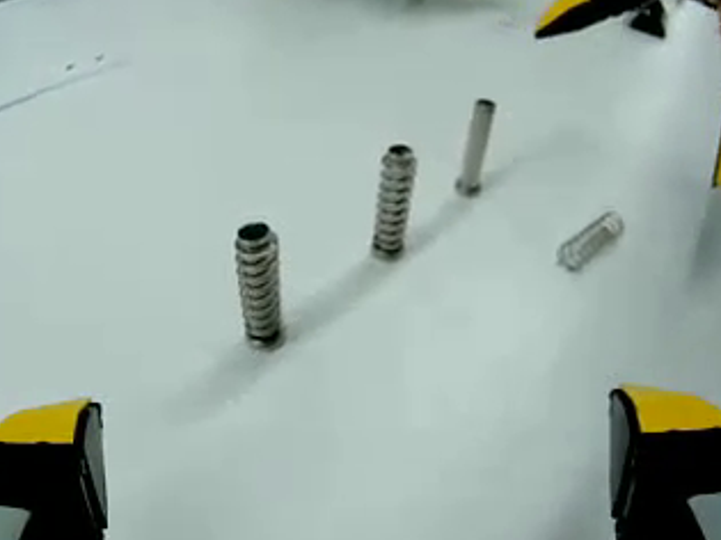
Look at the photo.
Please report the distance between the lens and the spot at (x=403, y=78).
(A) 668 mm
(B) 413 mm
B

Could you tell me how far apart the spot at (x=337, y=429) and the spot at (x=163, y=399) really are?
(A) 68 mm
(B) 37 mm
A

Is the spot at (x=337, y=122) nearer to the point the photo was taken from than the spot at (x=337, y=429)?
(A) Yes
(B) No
B

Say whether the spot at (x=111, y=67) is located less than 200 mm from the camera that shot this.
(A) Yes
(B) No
B

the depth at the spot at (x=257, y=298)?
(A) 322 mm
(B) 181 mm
B

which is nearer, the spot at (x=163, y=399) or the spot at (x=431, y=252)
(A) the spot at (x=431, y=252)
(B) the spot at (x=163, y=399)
B

